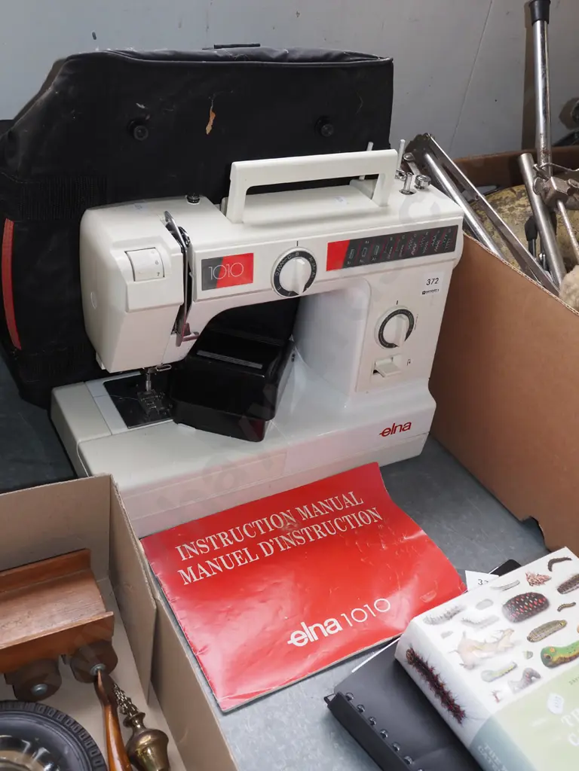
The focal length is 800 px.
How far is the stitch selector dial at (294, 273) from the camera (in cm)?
72.5
